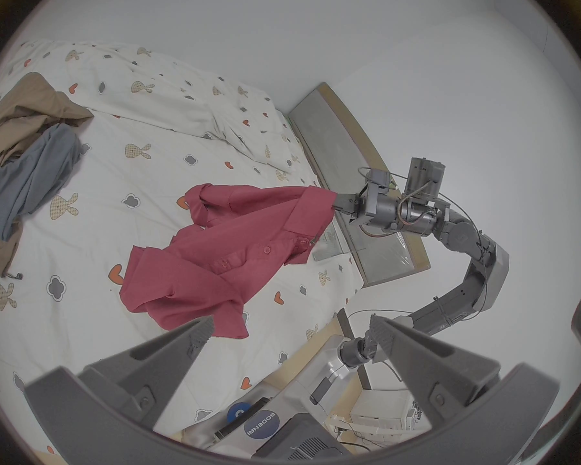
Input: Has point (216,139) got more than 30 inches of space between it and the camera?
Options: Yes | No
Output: No
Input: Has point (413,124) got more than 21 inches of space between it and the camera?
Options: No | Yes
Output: Yes
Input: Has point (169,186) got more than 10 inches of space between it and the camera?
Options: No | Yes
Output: Yes
